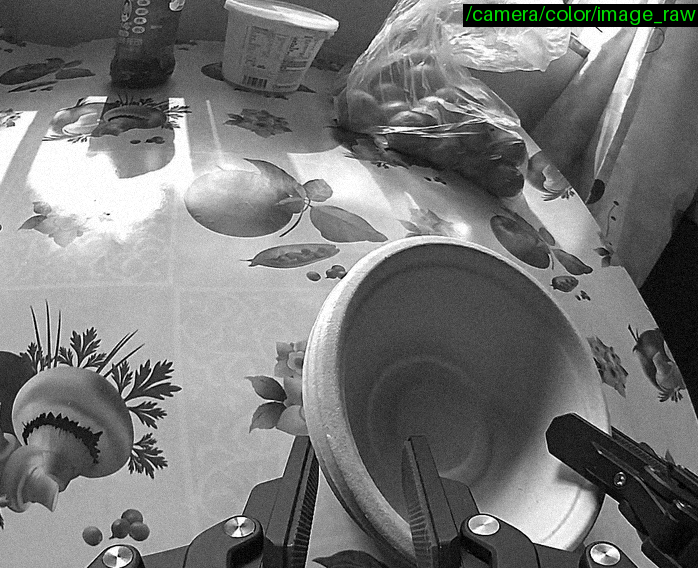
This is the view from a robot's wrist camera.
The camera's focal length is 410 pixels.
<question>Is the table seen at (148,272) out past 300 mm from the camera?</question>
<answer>nope</answer>
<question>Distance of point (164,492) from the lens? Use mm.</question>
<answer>124 mm</answer>
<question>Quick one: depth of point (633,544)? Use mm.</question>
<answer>171 mm</answer>
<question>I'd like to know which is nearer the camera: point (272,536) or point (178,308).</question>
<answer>point (272,536)</answer>
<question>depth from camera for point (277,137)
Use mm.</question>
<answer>321 mm</answer>
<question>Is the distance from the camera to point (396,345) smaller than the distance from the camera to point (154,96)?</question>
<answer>yep</answer>
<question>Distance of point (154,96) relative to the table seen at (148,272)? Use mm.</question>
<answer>227 mm</answer>
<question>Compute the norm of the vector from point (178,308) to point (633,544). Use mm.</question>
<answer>305 mm</answer>
